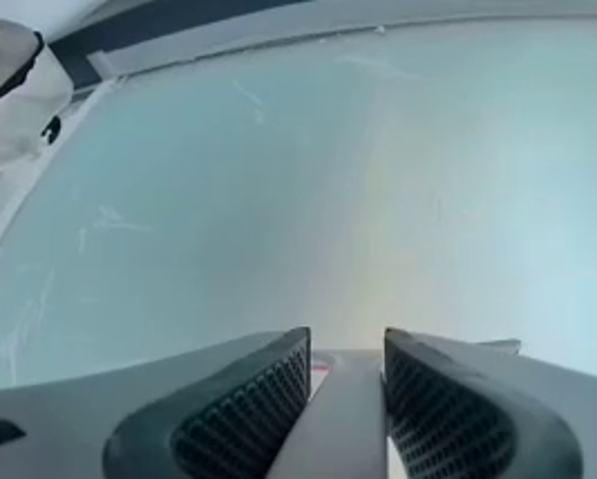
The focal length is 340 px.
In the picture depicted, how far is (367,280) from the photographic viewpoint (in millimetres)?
239

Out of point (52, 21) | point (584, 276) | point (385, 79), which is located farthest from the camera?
point (52, 21)

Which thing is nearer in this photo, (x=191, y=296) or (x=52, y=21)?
(x=191, y=296)

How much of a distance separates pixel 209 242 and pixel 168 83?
35.6cm

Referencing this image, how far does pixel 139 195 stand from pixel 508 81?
43.1 centimetres

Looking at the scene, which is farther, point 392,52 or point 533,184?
point 392,52

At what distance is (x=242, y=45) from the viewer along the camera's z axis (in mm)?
501

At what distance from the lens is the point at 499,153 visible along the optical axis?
25.3 centimetres

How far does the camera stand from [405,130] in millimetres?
299

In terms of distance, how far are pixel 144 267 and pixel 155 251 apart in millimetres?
18

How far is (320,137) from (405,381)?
27.0 centimetres

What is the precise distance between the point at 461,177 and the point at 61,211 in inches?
18.57

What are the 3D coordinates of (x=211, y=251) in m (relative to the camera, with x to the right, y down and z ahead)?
(-0.075, 0.012, 0.296)

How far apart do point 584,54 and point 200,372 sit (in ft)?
1.586

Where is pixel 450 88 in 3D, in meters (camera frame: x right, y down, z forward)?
(0.163, -0.158, 0.312)

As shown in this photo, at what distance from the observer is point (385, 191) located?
0.891ft

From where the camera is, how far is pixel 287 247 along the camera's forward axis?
275 mm

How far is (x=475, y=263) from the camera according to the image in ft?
0.713

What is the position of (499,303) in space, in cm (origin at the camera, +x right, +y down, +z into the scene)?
(12.8, 4.6, 19.9)

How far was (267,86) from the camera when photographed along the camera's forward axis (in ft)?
1.352

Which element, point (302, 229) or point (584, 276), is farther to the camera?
point (302, 229)

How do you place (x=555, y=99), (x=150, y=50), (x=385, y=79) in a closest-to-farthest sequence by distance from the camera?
(x=555, y=99)
(x=385, y=79)
(x=150, y=50)

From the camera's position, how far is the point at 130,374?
81 mm
